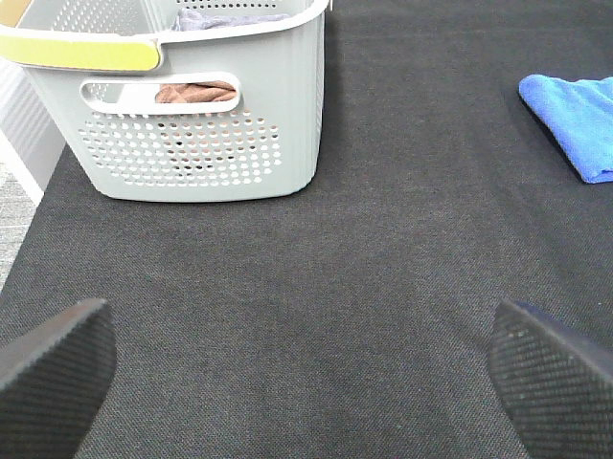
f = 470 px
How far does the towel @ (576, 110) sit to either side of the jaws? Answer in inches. Right 10.5 in
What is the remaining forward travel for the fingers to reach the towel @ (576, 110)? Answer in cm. Roughly 35.9 cm
